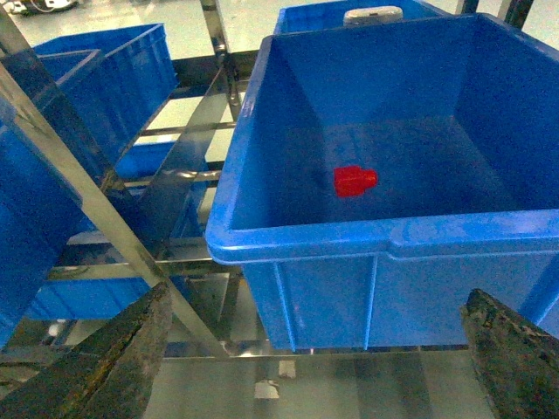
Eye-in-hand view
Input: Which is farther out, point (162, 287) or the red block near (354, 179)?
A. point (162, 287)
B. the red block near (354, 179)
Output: B
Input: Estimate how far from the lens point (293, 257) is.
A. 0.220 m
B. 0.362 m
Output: A
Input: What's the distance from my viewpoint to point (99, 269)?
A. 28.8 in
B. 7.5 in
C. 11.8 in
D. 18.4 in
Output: D
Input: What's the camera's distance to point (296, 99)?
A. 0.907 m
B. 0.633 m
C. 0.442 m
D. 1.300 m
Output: B
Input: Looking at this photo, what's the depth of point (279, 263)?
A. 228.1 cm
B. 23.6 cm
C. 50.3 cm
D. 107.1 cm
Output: B
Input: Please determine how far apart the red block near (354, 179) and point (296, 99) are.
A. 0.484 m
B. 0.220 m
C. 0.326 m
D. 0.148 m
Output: B
